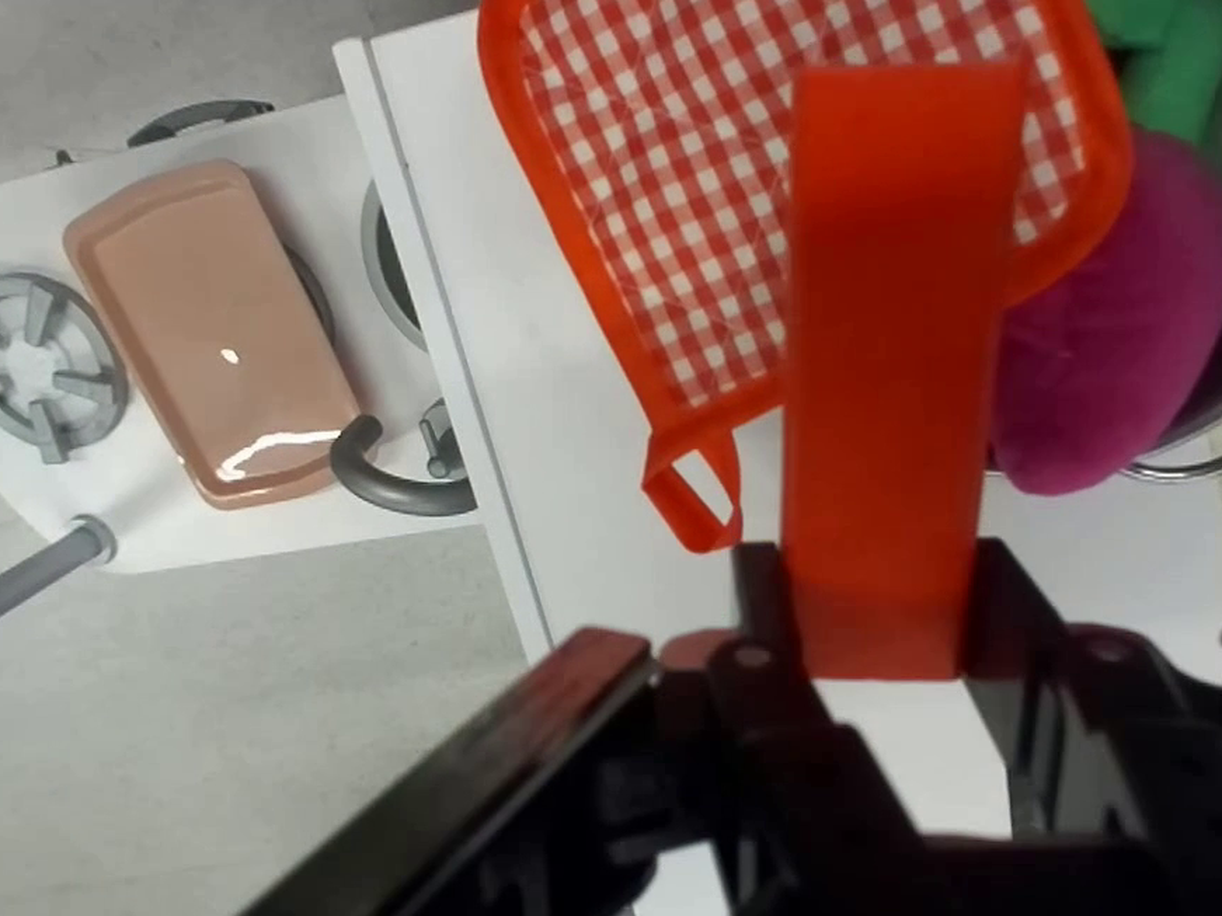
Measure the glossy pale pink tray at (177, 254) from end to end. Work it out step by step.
Real size ≈ 22.4 cm
Endpoints: (140, 181), (296, 495)
Apparent size = sqrt((296 - 140)^2 + (495 - 181)^2) = 351 px
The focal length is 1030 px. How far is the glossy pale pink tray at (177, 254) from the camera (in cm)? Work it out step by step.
Distance = focal length * real size / apparent size = 1030 * 22.4 / 351 = 65.7 cm
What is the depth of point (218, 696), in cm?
143.1
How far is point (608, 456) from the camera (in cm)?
29.7
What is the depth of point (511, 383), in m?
0.292
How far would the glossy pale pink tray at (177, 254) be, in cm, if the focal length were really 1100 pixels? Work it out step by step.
Distance = focal length * real size / apparent size = 1100 * 22.4 / 351 = 70.2 cm
